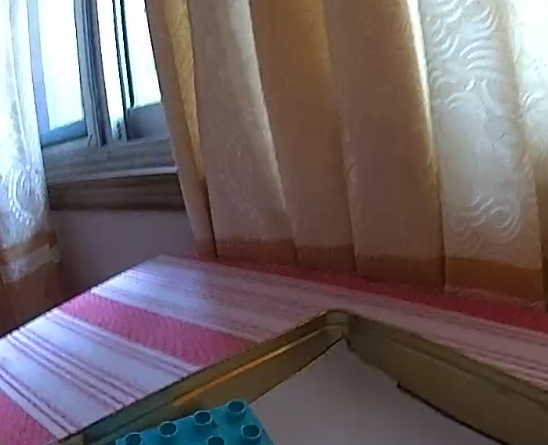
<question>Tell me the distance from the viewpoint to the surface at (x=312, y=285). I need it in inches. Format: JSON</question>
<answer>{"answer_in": 18.9}</answer>
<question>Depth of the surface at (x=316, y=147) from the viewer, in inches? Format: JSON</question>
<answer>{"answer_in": 18.1}</answer>
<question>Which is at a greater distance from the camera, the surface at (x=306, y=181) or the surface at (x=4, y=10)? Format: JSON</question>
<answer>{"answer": "surface at (x=4, y=10)"}</answer>
